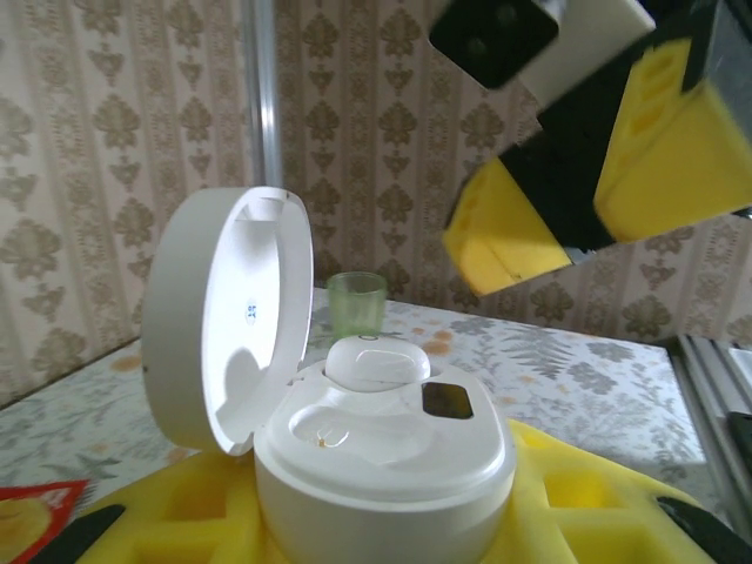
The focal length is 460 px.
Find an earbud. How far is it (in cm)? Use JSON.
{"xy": [364, 363], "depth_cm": 8.8}
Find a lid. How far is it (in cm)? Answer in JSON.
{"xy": [230, 279], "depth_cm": 7.1}
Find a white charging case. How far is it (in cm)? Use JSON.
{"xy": [395, 472], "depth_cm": 5.6}
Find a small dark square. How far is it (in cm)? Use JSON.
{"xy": [444, 400], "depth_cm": 8.0}
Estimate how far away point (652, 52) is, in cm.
14.1
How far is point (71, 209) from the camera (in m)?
0.556
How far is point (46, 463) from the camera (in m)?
0.424
